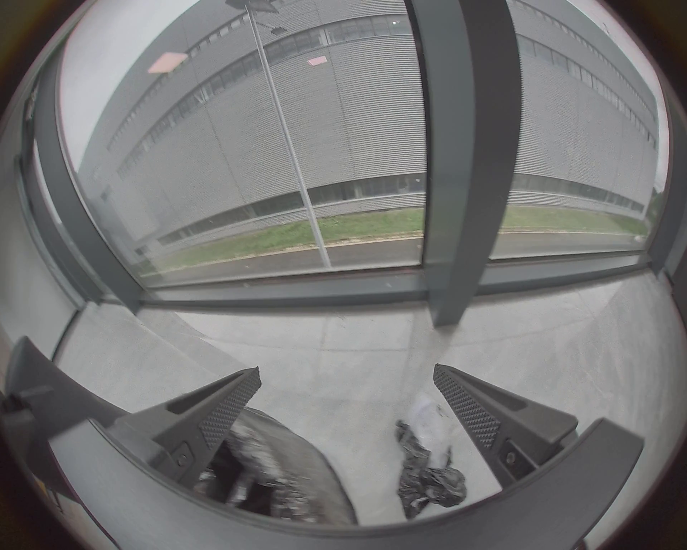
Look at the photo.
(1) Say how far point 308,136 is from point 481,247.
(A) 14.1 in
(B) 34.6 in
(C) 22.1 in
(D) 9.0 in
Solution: (A)
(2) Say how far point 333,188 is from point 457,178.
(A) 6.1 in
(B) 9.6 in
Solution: (B)
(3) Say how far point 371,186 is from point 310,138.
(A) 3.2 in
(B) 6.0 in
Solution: (B)
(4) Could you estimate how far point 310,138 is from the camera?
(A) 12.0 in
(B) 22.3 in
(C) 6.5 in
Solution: (A)
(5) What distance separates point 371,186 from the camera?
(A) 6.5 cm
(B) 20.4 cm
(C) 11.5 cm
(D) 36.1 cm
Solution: (D)
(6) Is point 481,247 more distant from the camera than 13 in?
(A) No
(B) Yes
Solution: (A)
